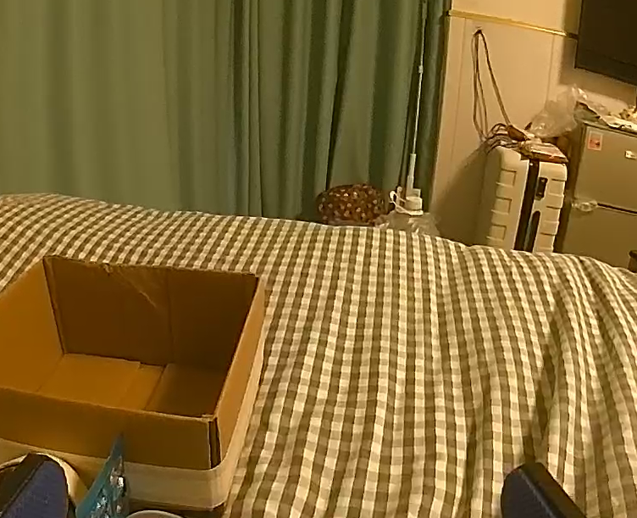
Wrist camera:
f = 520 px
**Question:** Give me the range from the camera to the surface at column 46, row 474. In cm, please.
**Answer:** 8.6

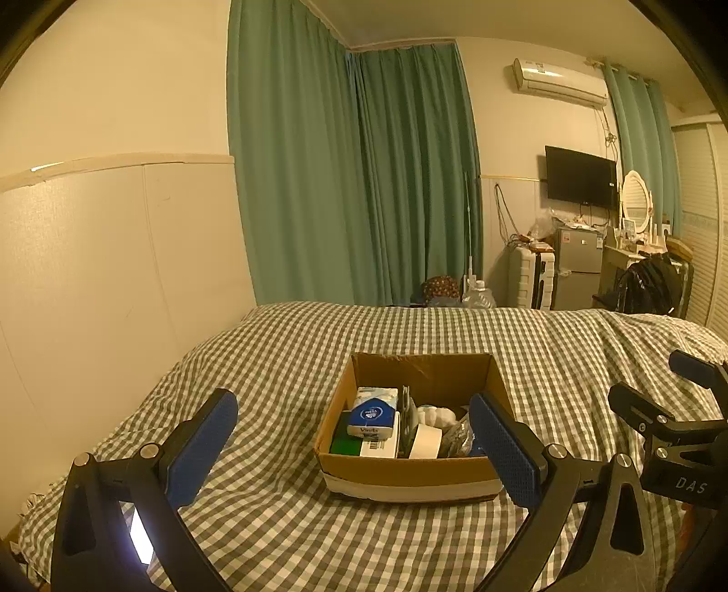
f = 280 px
**Question:** Give me the range from the camera to the surface at column 521, row 278. In cm, please.
**Answer:** 157.6

